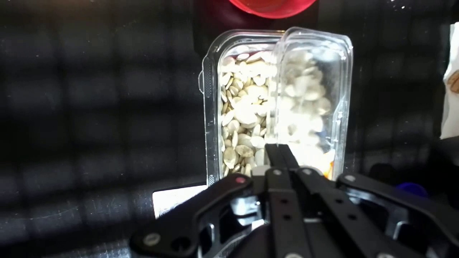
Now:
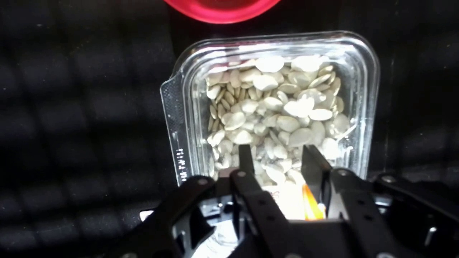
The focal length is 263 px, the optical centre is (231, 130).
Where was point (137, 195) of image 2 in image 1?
[152, 174]
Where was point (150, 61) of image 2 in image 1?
[188, 47]
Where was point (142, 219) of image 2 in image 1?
[155, 201]
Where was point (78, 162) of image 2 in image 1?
[99, 138]
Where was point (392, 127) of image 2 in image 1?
[360, 118]
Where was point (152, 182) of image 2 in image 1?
[170, 161]
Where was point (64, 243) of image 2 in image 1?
[60, 232]
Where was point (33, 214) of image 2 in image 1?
[31, 197]
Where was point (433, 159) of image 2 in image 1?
[385, 145]
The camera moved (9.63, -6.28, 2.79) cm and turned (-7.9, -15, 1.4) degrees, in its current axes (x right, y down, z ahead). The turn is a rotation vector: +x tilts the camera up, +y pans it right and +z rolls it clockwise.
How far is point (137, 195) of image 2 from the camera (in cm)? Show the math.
In image 1: (152, 174)
Lens distortion: small
Without the rotation = (152, 174) rotated by (7.9, 15, -1.4) degrees = (224, 137)
Disparity in x = 224 - 137 = 87 px
Pixels from centre = 224 - 231 = -7 px
Depth = (focal length * move right - pixels from centre * move ahead) / disparity = (263 * 9.63 - (-7) * 2.79) / 87 = (2532.69 - (-19.53)) / 87 = 2552.22 / 87 = 29.3 cm
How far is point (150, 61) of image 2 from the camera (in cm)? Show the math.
In image 1: (188, 47)
Lens distortion: small
Without the rotation = (188, 47) rotated by (7.9, 15, -1.4) degrees = (254, 6)
Disparity in x = 254 - 150 = 104 px
Pixels from centre = 254 - 231 = 23 px
Depth = (focal length * move right - pixels from centre * move ahead) / disparity = (263 * 9.63 - 23 * 2.79) / 104 = (2532.69 - 64.17) / 104 = 2468.52 / 104 = 23.7 cm
